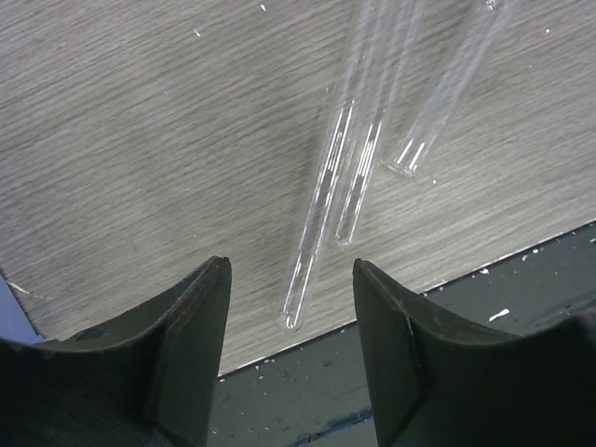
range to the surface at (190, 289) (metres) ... 0.108
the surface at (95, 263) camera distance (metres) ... 0.199
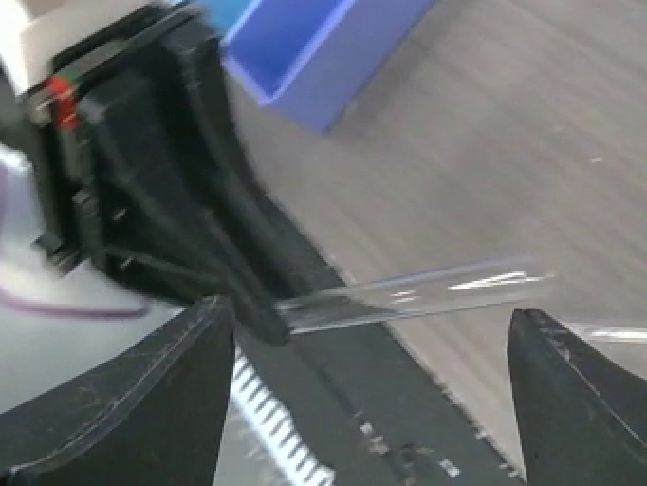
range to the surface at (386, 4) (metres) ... 0.520
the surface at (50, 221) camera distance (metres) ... 0.291
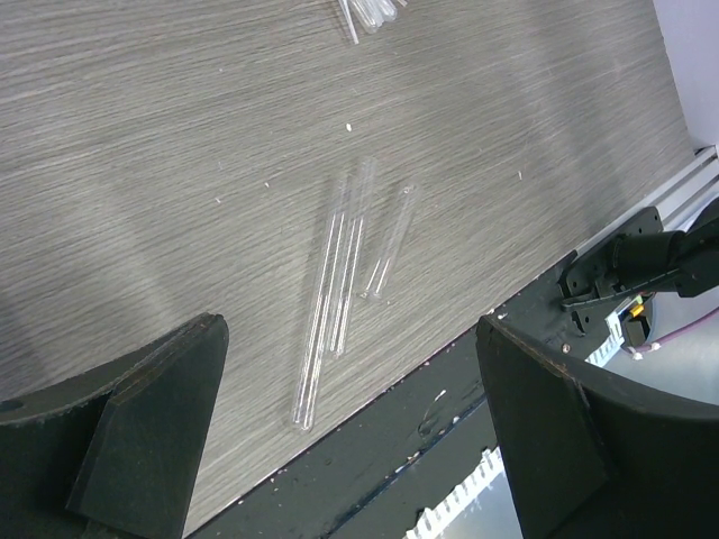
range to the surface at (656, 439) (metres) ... 0.061
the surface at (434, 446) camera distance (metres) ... 0.349
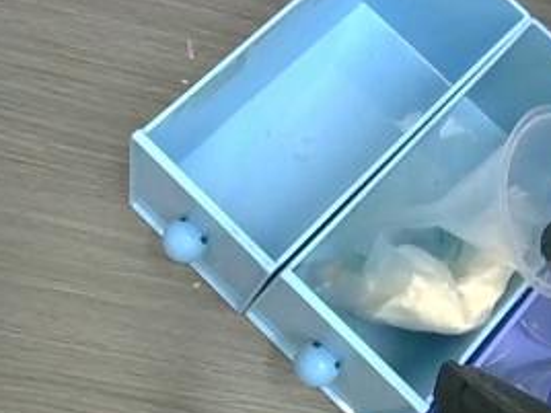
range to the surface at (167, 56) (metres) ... 0.399
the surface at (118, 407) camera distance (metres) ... 0.341
